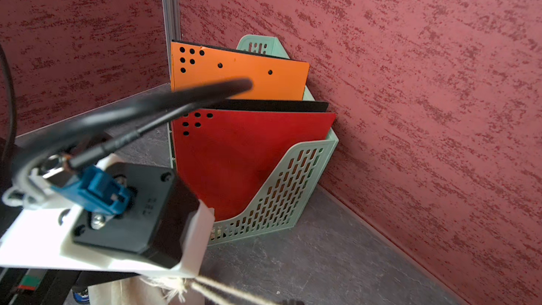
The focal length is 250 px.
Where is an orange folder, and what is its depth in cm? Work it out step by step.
Position in the image: (202, 65)
Edges: (172, 65), (305, 83)
Apparent span = √((305 − 172)² + (83 − 65)²) = 134 px
True span ≈ 23.2 cm
Distance = focal length × true span / apparent span = 250 × 23.2 / 134 = 43.3 cm
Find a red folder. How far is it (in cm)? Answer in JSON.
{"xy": [232, 147], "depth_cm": 37.1}
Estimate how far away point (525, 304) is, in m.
0.540
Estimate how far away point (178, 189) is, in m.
0.096
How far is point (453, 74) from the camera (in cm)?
41.6
